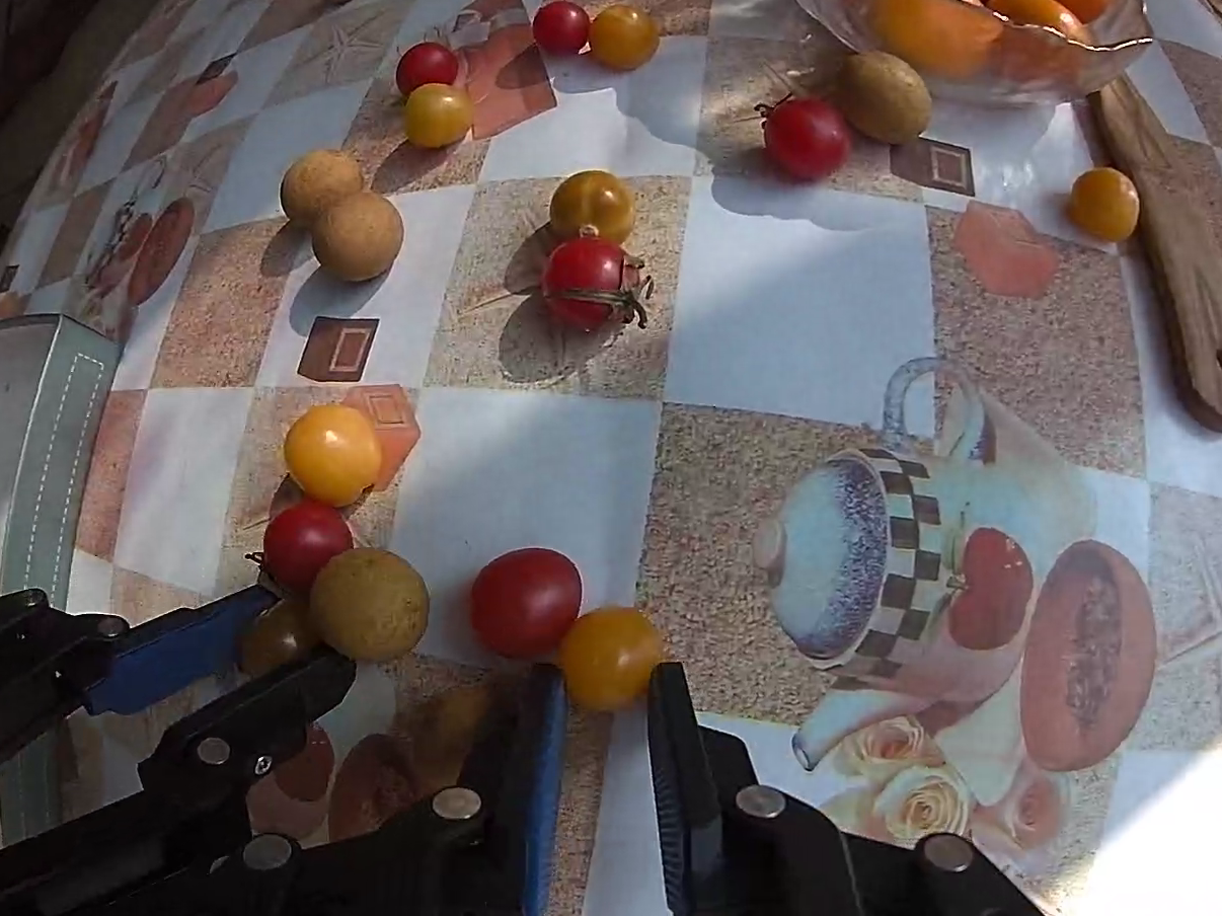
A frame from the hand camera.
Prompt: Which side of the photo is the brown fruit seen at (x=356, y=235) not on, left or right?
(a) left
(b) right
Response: (b)

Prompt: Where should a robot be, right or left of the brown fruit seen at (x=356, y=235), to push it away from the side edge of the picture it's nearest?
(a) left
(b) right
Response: (a)

